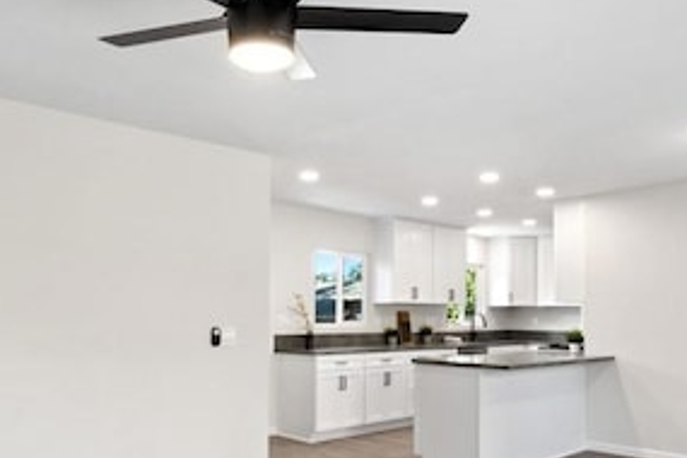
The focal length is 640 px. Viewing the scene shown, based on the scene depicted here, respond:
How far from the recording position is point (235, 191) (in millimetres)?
4598

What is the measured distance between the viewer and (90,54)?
302 centimetres

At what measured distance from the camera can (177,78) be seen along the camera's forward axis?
330 centimetres

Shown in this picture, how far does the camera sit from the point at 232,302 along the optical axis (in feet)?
14.7

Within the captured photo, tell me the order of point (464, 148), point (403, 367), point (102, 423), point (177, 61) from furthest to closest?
point (403, 367) → point (464, 148) → point (102, 423) → point (177, 61)

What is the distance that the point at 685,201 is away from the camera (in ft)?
18.7

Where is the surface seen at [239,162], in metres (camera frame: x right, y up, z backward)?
(-0.75, 0.44, -4.66)

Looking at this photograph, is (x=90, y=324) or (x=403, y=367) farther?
(x=403, y=367)

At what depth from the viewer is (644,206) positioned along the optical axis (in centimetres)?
595

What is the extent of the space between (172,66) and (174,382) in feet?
6.69

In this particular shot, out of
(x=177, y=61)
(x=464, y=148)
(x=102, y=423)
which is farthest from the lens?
(x=464, y=148)

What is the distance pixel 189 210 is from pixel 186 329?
794 mm

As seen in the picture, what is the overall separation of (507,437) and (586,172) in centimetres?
226

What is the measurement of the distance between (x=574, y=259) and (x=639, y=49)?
366 centimetres

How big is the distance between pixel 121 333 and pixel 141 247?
1.84ft

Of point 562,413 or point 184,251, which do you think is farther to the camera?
point 562,413

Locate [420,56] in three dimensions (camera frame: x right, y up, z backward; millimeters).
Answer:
(343, 758, -3033)

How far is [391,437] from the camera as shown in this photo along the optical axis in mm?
6512

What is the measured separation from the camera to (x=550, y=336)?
9013mm

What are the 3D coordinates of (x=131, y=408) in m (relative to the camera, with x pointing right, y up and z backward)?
(-1.33, -1.14, -3.86)

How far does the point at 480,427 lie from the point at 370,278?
10.3 ft

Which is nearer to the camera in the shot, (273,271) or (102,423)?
(102,423)

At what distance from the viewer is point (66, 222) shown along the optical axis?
3724 millimetres
